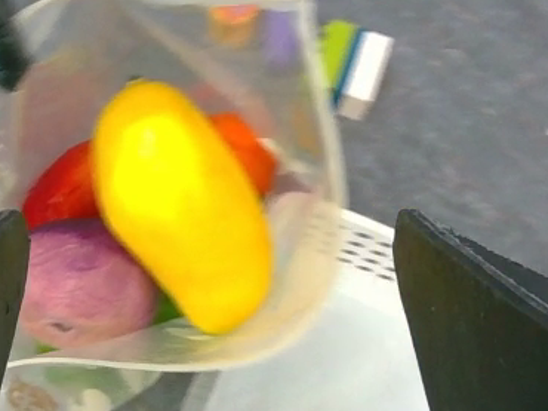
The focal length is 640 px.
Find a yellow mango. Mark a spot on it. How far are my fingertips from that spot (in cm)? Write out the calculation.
Where the fingertips would meet: at (210, 221), depth ≈ 15.0 cm
Yellow mango: at (175, 192), depth ≈ 26.0 cm
Forward = object depth - fingertip depth = 26.0 - 15.0 = 11.0 cm
Right of the fingertips ≈ -1.5 cm
Down from the fingertips ≈ 0.1 cm
Total distance = √(forward² + right² + down²) = √(11.0² + (-1.5)² + 0.1²) = 11.1 cm
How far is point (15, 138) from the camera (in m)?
0.251
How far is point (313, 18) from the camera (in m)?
0.550
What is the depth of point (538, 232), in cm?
47.6
